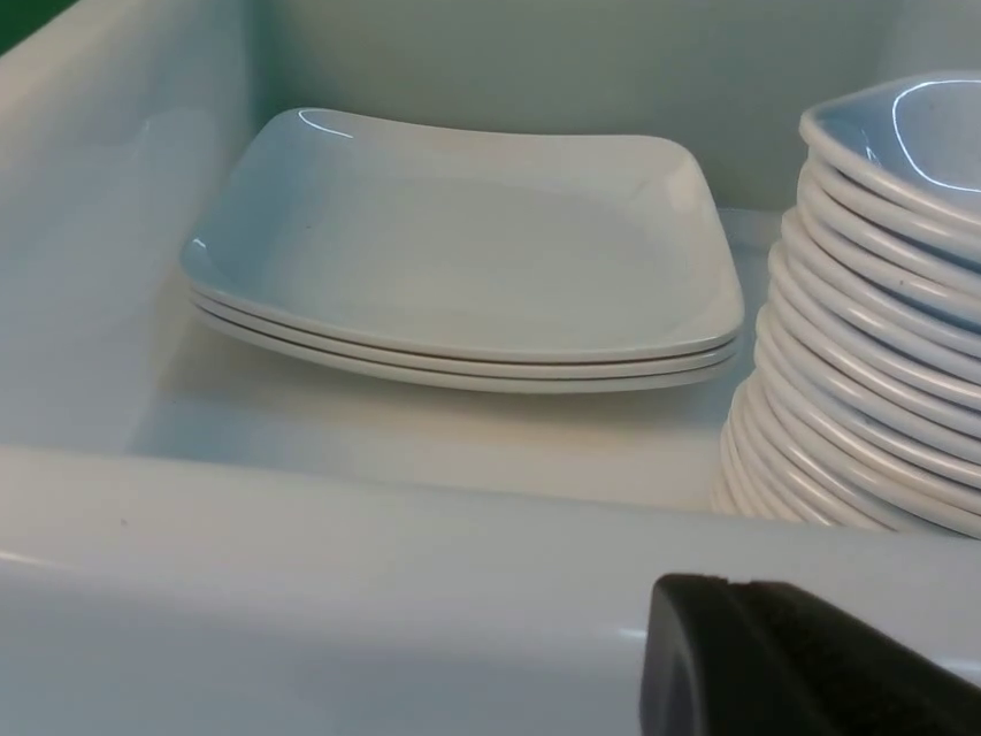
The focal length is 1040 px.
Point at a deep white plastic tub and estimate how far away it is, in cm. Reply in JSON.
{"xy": [179, 552], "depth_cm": 14.9}
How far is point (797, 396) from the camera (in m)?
0.265
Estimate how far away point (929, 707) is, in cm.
8.7
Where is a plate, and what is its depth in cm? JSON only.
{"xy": [409, 238], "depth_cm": 49.8}
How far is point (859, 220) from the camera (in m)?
0.241
